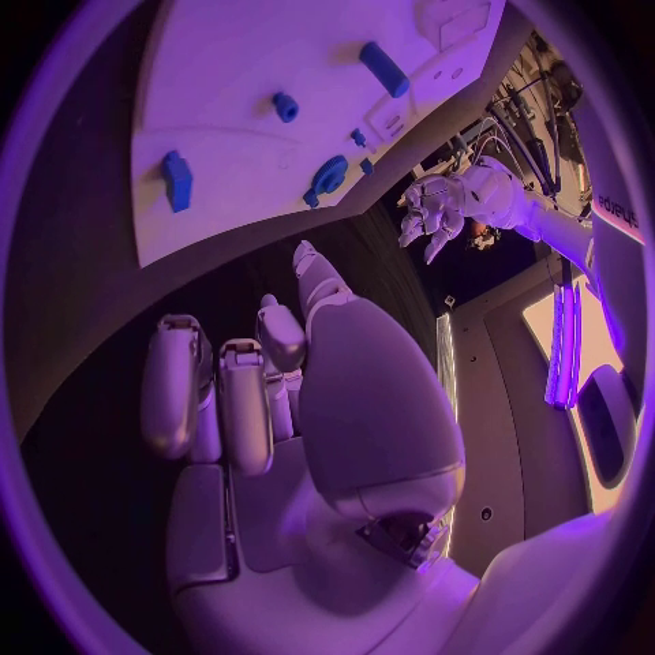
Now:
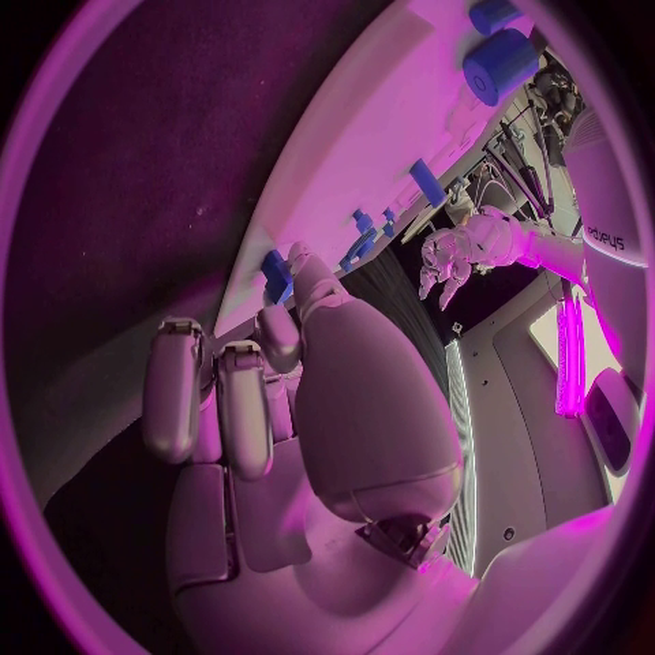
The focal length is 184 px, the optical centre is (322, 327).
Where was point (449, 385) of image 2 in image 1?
[437, 357]
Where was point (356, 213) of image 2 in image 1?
[280, 99]
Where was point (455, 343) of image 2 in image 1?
[446, 316]
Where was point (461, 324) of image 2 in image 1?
[454, 297]
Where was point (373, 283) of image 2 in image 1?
[364, 242]
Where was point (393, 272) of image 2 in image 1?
[387, 235]
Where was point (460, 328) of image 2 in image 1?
[453, 301]
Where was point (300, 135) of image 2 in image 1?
out of view
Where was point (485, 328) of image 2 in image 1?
[477, 305]
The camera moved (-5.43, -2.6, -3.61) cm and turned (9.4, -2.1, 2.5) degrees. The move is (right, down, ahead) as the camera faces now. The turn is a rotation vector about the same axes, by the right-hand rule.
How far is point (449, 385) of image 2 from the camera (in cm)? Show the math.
In image 1: (437, 357)
Lens distortion: too large to triangulate
Depth ≈ 210.0 cm
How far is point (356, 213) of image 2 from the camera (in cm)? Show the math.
In image 1: (280, 99)
Lens distortion: too large to triangulate
Depth ≈ 13.1 cm
